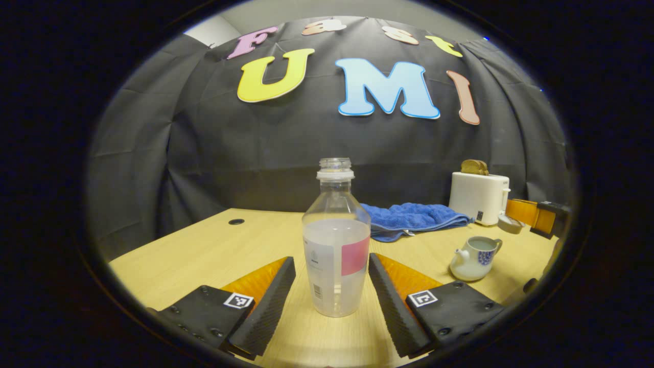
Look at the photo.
> Report the depth value at the spot at pixel (309, 299).
1. 6.6 centimeters 2. 10.8 centimeters 3. 17.9 centimeters
3
> Order the spot at pixel (387, 87) and the wooden table @ (215, 250) by distance to the camera: which is closest?
1. the wooden table @ (215, 250) 2. the spot at pixel (387, 87)
1
> the depth at the spot at pixel (237, 197)?
1. 60.0 centimeters 2. 35.5 centimeters
1
> Work out which of the spot at pixel (326, 152) and the spot at pixel (270, 211) is closer to the camera.
1. the spot at pixel (270, 211) 2. the spot at pixel (326, 152)
2
> What depth does the camera see the spot at pixel (256, 225) at?
1. 23.9 centimeters 2. 45.7 centimeters
2
